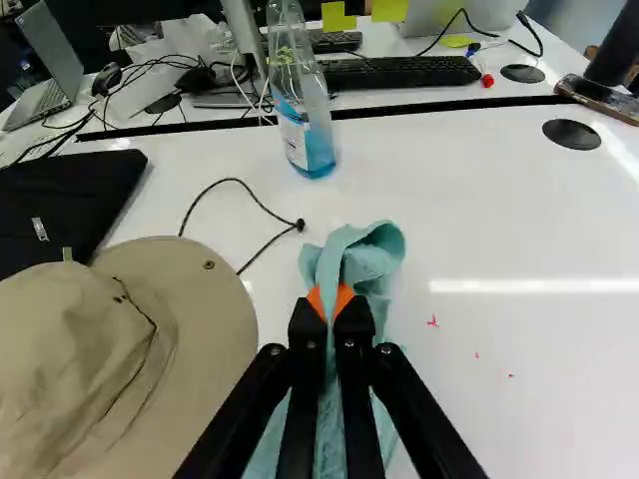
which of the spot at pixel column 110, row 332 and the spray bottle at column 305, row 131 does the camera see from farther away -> The spray bottle at column 305, row 131
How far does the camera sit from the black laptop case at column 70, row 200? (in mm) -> Approx. 330 mm
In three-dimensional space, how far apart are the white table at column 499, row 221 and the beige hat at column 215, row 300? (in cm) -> Approx. 37.0 cm
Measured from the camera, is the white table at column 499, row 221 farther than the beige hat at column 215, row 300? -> Yes
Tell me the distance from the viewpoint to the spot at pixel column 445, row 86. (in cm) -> Approx. 50.6 cm
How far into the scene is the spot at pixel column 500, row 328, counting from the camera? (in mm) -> Approx. 241 mm
